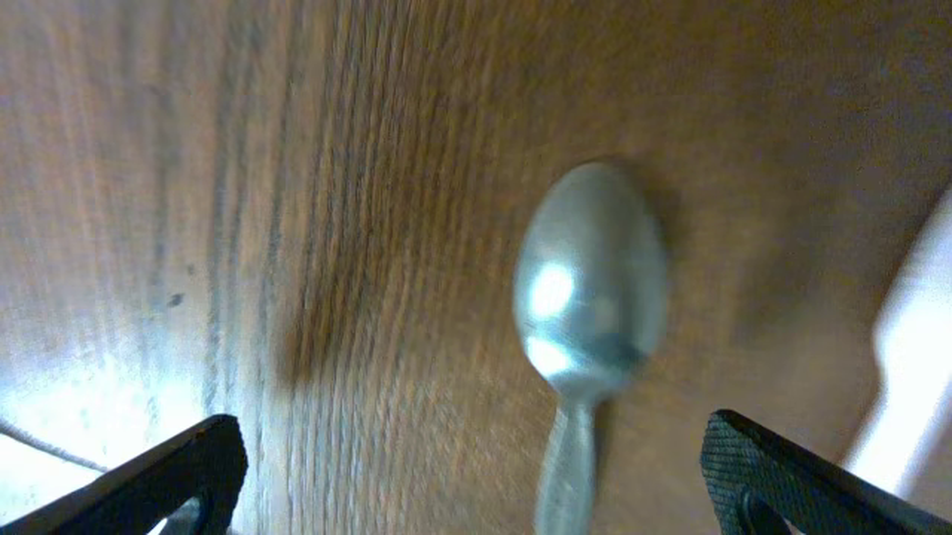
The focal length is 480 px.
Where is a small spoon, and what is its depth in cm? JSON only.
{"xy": [592, 265], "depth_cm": 10.1}
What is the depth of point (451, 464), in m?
0.117
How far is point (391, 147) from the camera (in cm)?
9.3
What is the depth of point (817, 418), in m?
0.122
